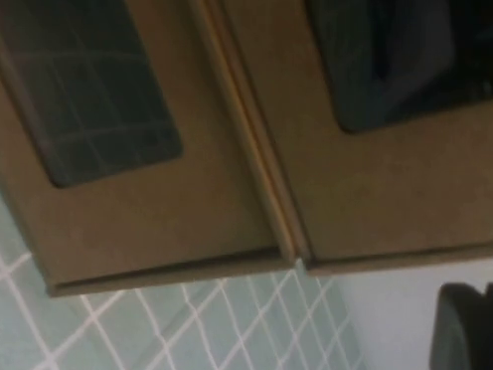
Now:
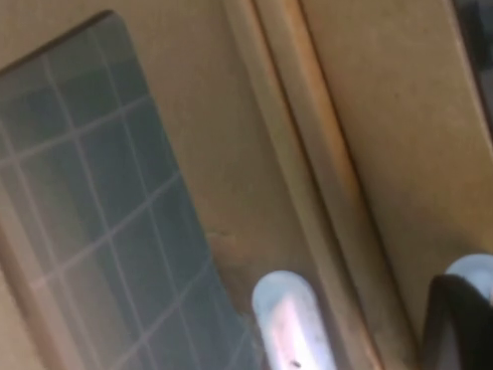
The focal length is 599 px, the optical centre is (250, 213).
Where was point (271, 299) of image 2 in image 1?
out of view
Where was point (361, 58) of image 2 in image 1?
out of view
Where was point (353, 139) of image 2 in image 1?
out of view
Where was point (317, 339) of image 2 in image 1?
out of view
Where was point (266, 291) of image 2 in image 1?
out of view
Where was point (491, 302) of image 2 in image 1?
on the gripper
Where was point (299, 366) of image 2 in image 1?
out of view
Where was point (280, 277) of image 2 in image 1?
out of view
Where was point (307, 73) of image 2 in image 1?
out of view
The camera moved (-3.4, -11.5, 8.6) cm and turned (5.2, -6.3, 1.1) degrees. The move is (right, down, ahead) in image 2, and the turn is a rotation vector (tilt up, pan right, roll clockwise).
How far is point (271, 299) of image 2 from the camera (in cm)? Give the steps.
Match in image 1: out of view, so can't triangulate
Depth ~ 13.2 cm
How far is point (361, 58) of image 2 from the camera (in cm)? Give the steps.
Match in image 1: out of view, so can't triangulate
Depth ~ 11.4 cm
